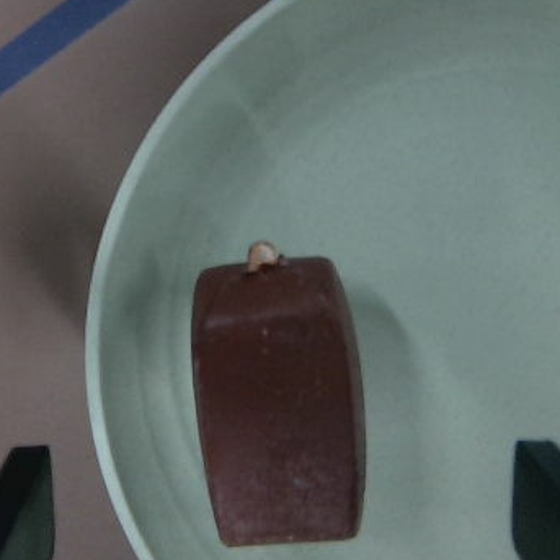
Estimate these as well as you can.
distance from fingertips to the pale green plate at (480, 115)	97 millimeters
